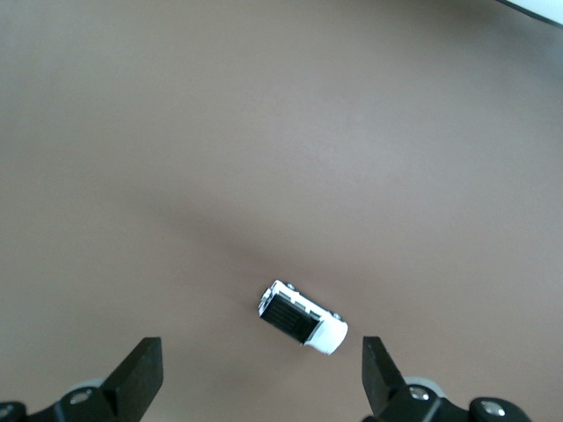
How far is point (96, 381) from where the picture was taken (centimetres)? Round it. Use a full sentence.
The camera sees point (96, 381) at a depth of 52 centimetres.

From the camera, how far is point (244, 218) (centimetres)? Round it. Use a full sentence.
From the look of it, point (244, 218) is 49 centimetres from the camera.

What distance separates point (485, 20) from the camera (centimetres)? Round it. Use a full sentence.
In camera coordinates, point (485, 20) has a depth of 44 centimetres.

